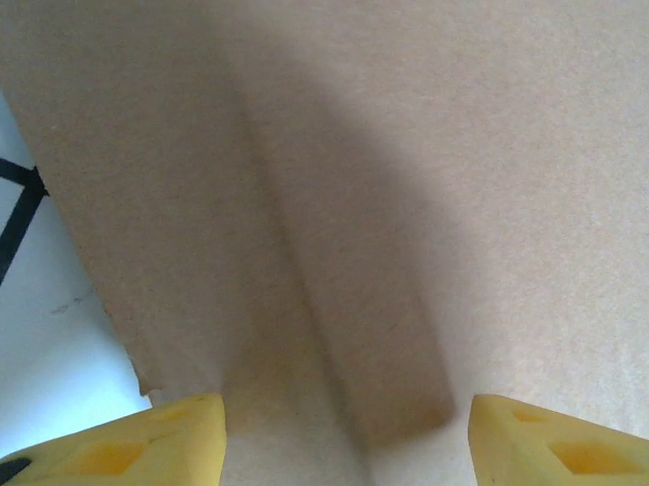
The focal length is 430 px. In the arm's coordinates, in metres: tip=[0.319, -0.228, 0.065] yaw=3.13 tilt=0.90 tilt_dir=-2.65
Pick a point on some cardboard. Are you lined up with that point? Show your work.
Cardboard: at (351, 217)
Going straight down, the gripper lands at: (295, 393)
Gap right in the picture: about 0.015 m
Gap up in the picture: about 0.044 m
Picture right, in the arm's axes = (cos(yaw), sin(yaw)) = (cos(3.13), sin(3.13)) = (-1.000, 0.012)
Picture up, in the arm's axes = (-sin(yaw), cos(yaw)) = (-0.012, -1.000)
Move = gap right * picture right + gap up * picture up = 0.015 * (-1.000, 0.012) + 0.044 * (-0.012, -1.000) = (-0.016, -0.044) m
Goal = tip + move = (0.319, -0.228) + (-0.016, -0.044) = (0.303, -0.272) m
Distance to move = sqrt((-0.016)^2 + (-0.044)^2) = 0.047 m
Lined up (within 0.02 m)? 0.047 >= 0.02, so no
